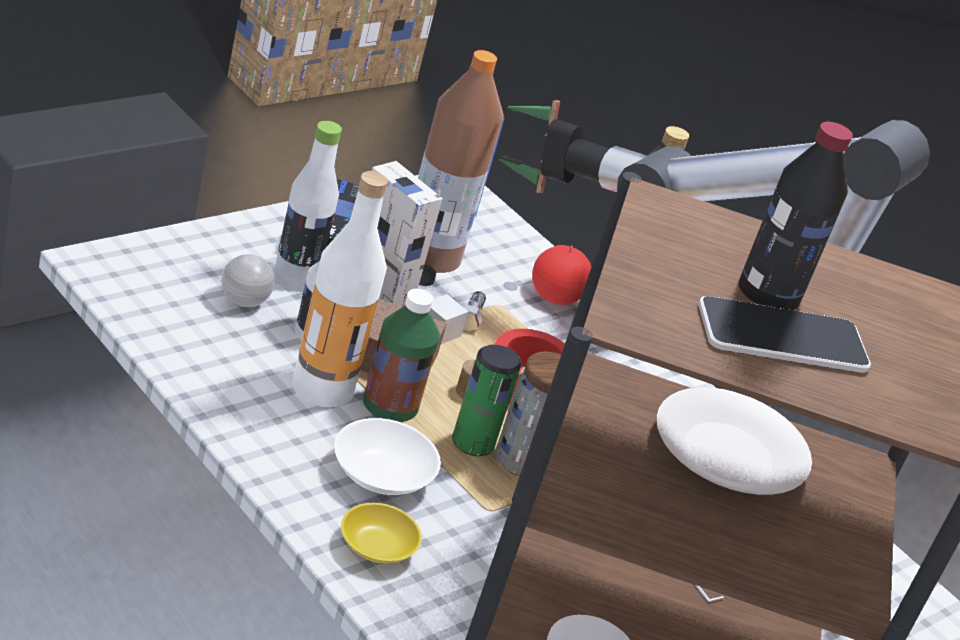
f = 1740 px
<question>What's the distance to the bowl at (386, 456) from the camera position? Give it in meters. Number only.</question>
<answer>2.02</answer>
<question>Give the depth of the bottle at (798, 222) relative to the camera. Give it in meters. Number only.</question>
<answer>1.57</answer>
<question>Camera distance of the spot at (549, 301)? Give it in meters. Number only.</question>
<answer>2.36</answer>
